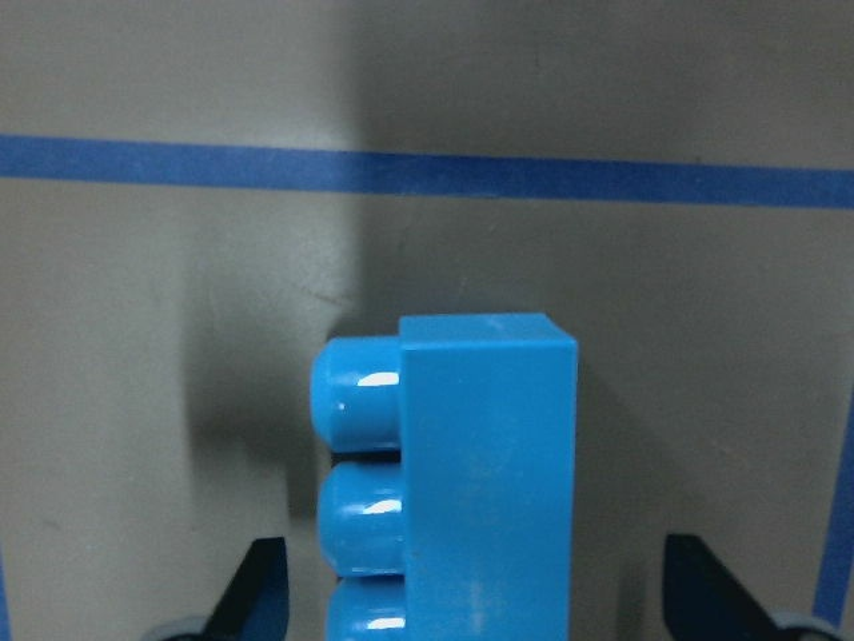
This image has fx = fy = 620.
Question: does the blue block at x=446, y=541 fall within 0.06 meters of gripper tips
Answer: yes

